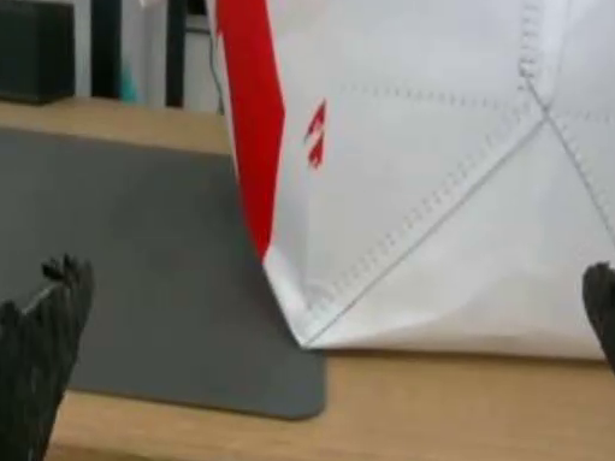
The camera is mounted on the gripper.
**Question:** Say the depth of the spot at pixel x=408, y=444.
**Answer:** 215 millimeters

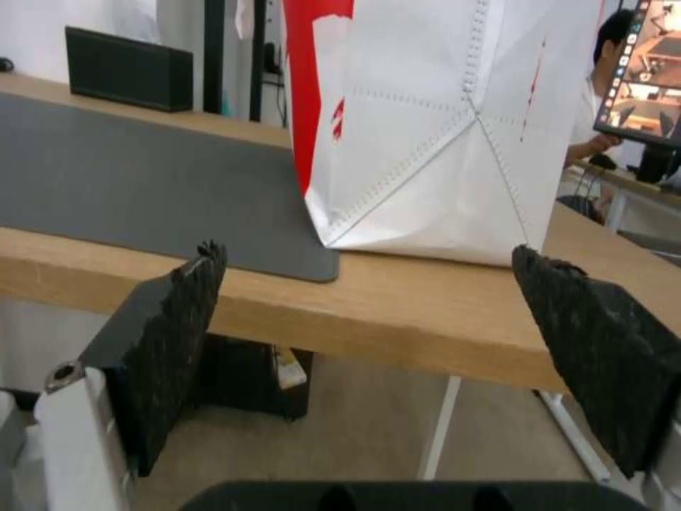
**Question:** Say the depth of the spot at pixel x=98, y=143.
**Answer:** 414 millimeters

